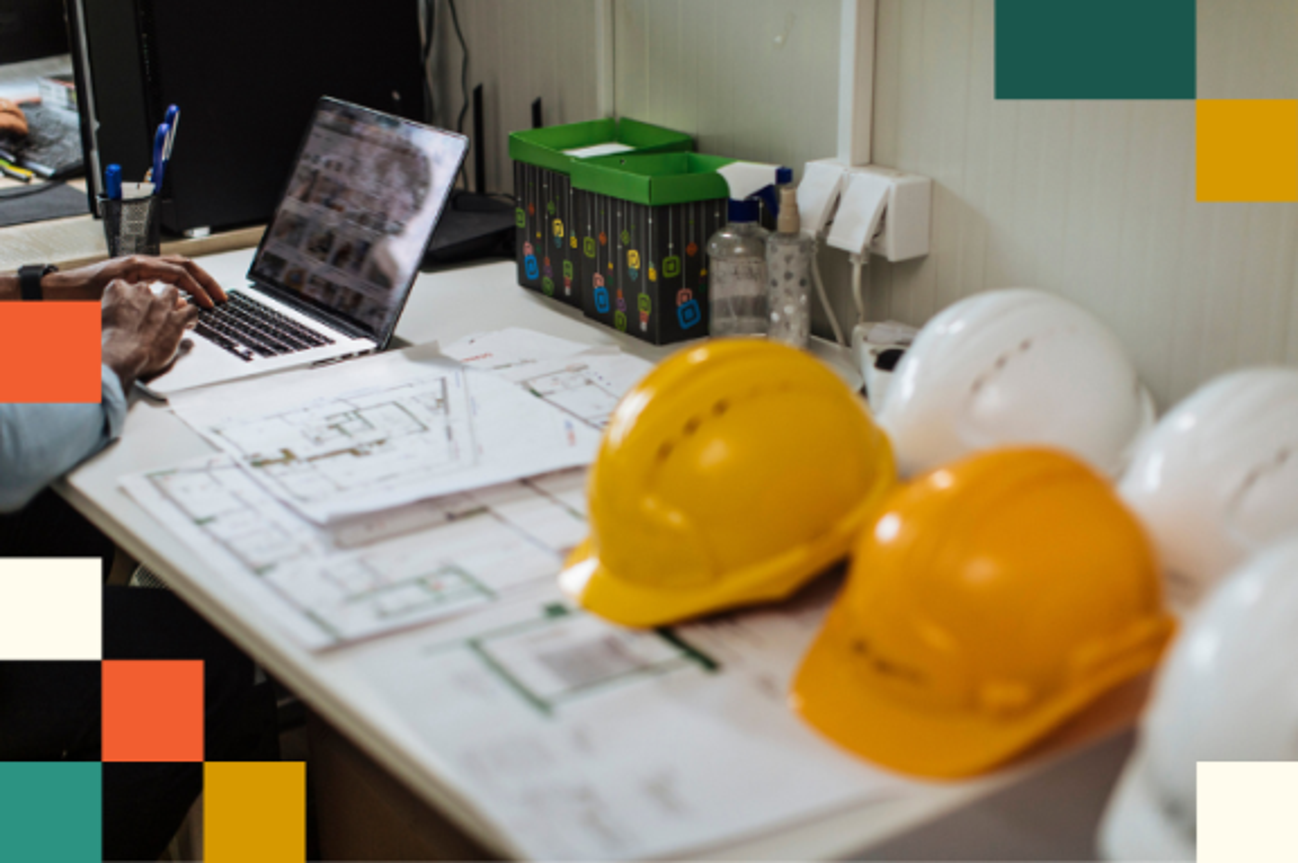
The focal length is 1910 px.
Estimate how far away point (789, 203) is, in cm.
195.4
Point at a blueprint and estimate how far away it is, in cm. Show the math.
Location: (366, 546)
Edge pixels: (122, 483), (578, 541)
Size in the image = √((578 - 122)² + (541 - 483)²) = 460 px
Physical size ≈ 37.4 cm
Depth = focal length × physical size / size in the image = 1910 × 37.4 / 460 = 155.3 cm
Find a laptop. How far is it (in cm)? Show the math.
Location: (330, 251)
Edge pixels: (163, 397), (429, 127)
Size in the image = √((429 - 163)² + (397 - 127)²) = 379 px
Physical size ≈ 41.7 cm
Depth = focal length × physical size / size in the image = 1910 × 41.7 / 379 = 210.2 cm
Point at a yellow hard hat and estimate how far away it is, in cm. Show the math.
Location: (983, 616)
Edge pixels: (821, 728), (1127, 512)
Size in the image = √((1127 - 821)² + (728 - 512)²) = 375 px
Physical size ≈ 25.6 cm
Depth = focal length × physical size / size in the image = 1910 × 25.6 / 375 = 130.4 cm
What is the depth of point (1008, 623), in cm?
128.8
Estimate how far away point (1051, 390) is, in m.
1.508
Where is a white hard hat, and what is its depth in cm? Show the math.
Location: (1015, 384)
Edge pixels: (888, 388), (1139, 381)
Size in the image = √((1139 - 888)² + (388 - 381)²) = 251 px
Physical size ≈ 19.9 cm
Depth = focal length × physical size / size in the image = 1910 × 19.9 / 251 = 151.4 cm
